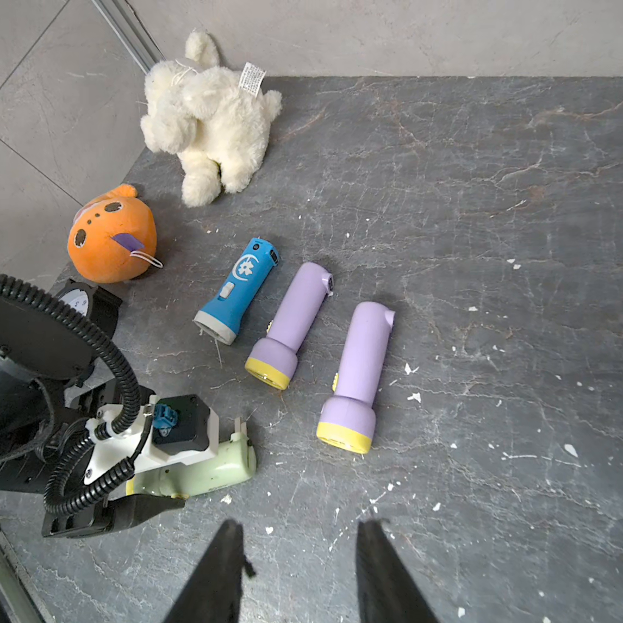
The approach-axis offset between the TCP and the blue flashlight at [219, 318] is 28.0cm.
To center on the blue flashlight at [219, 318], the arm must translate left.
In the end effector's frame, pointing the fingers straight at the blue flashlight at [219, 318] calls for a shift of 9.0cm left and 7.4cm down.
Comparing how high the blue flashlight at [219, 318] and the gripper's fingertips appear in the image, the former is higher.
